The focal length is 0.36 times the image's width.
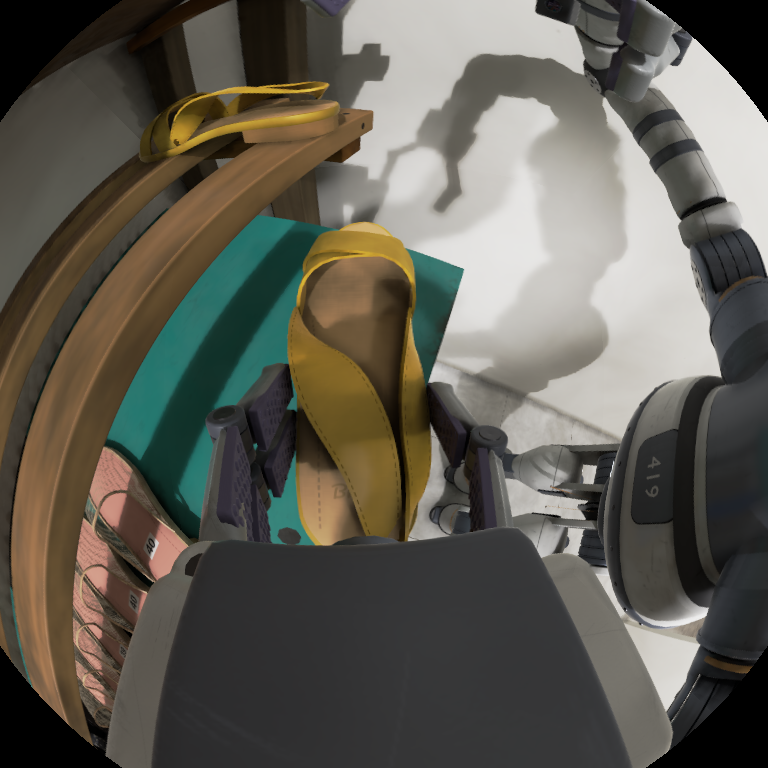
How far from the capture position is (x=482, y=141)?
369 mm

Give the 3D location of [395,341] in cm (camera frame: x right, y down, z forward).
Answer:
(0.7, -2.6, 16.7)

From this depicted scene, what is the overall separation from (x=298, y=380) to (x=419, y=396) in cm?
6.0

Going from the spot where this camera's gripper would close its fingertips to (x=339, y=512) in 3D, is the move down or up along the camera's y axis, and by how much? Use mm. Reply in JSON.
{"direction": "down", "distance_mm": 46}

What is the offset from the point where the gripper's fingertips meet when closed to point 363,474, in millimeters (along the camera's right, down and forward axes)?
(2, 26, -11)

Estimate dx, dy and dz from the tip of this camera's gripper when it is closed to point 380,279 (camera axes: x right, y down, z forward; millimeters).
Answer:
(9, -88, 55)

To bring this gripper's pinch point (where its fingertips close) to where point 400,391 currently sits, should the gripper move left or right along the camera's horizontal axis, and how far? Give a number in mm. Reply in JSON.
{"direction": "right", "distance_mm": 19}

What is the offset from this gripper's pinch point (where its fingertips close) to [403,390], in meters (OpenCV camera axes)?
(0.020, -0.012, 0.003)

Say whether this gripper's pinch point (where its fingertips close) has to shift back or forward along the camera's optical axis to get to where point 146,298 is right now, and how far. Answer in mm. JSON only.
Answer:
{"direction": "back", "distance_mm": 49}

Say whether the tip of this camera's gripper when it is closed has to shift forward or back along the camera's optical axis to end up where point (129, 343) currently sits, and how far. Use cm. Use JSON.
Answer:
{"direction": "back", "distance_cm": 5.1}

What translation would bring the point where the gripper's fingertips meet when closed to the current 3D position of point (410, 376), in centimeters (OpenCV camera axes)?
(2.4, -1.9, 0.9)

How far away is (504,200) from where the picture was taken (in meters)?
0.470

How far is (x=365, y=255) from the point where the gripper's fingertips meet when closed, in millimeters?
89

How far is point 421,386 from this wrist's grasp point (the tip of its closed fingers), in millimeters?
36

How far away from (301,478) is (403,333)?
0.103m

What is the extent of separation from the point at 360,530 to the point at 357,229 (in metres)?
0.210

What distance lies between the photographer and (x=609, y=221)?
1.245 feet

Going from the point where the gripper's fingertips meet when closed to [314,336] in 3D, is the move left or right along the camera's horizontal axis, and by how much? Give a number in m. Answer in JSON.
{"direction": "left", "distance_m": 0.031}

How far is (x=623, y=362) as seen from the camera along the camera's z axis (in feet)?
2.278

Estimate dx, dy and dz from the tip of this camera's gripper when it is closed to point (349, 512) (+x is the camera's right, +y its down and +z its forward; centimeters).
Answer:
(-0.5, 4.6, -0.9)
